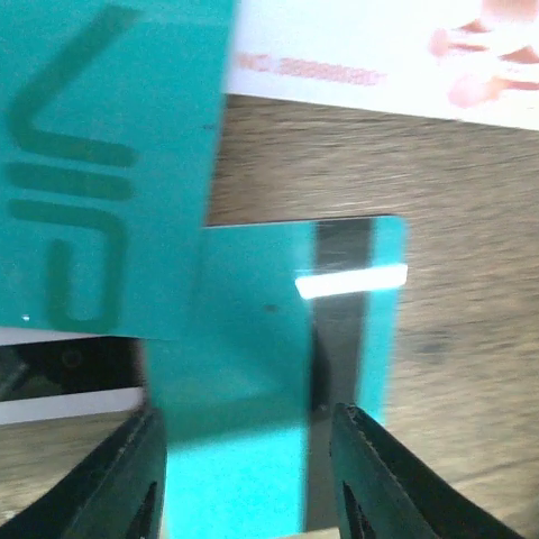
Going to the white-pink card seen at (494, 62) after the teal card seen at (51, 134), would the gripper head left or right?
right
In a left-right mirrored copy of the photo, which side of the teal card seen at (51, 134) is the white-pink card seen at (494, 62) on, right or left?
left
